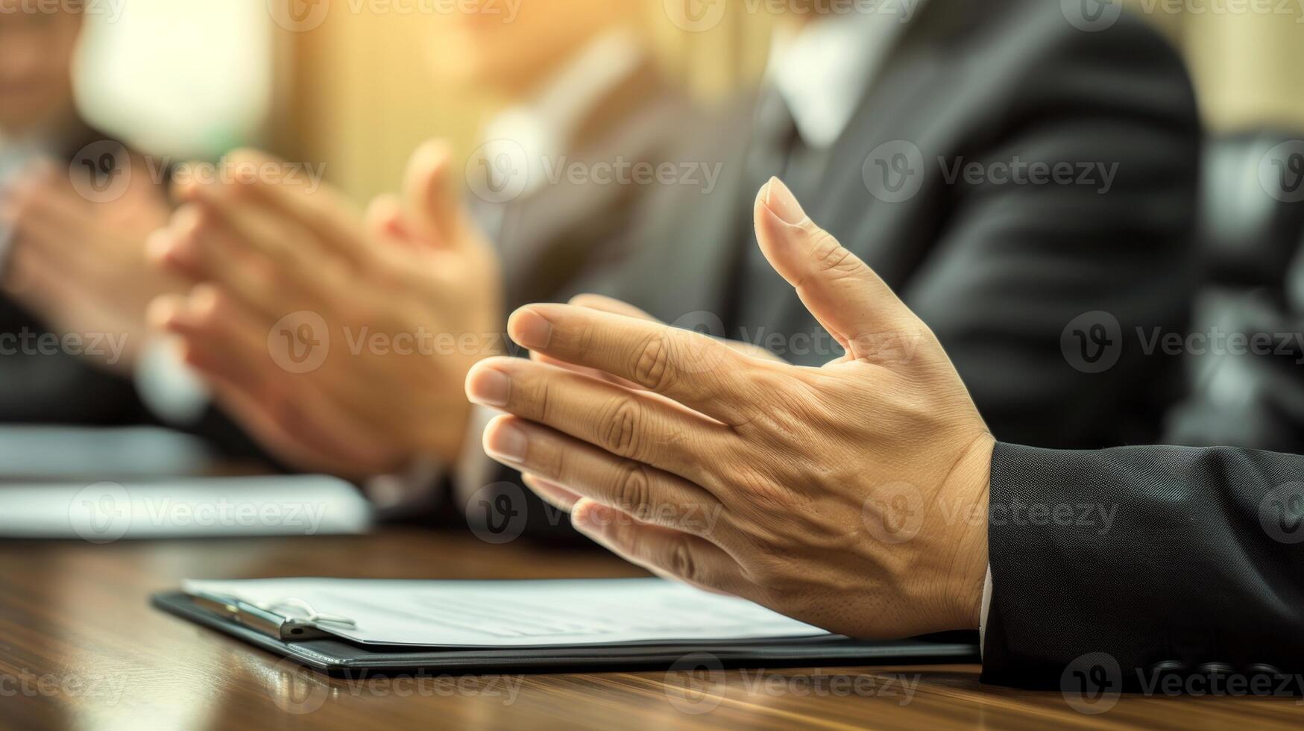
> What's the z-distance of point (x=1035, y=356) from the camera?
Around 89.0cm.
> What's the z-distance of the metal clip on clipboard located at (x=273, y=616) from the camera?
Around 61.0cm.
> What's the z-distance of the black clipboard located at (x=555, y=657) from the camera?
Around 58.2cm.
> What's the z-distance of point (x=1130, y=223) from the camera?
Around 93.2cm.
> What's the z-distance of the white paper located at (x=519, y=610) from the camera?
Around 66.6cm.
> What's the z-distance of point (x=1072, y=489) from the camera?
Around 60.2cm.
